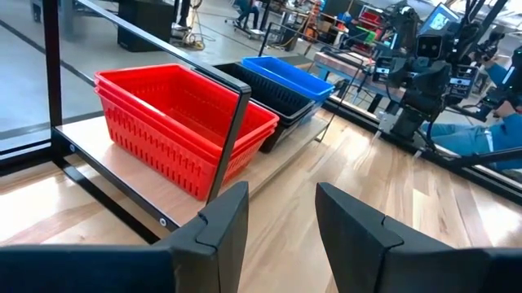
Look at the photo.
Moving forward 80 cm along where it's aimed, does the hand stay short of the black basket near (274, 97)? No.
Moving forward 20 cm along where it's aimed, does the hand stay short of the red basket near (173, 141)? No.
How far left or right should I steer the arm to line up with the red basket near (173, 141)? Left 8.5 cm.
